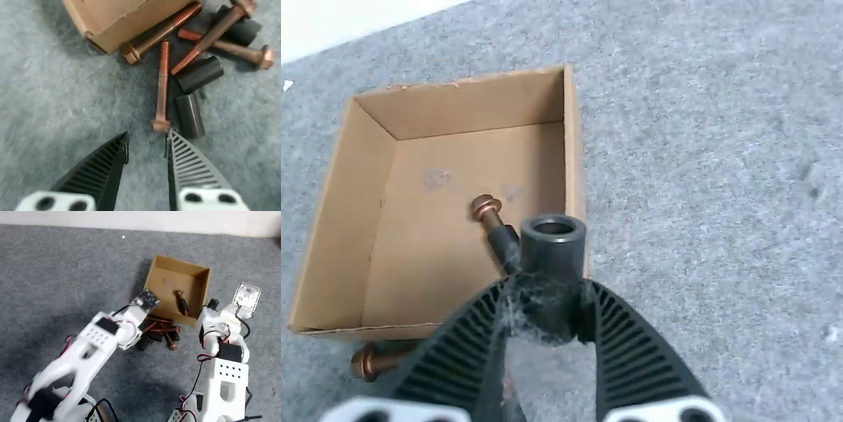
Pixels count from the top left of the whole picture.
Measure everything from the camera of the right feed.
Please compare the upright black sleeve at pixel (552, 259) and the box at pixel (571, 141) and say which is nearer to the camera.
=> the upright black sleeve
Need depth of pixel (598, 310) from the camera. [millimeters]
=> 106mm
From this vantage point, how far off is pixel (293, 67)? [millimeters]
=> 373mm
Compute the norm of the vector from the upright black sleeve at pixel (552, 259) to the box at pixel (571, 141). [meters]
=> 0.129m
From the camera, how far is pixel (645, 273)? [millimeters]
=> 236mm
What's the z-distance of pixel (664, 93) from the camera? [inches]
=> 11.5in
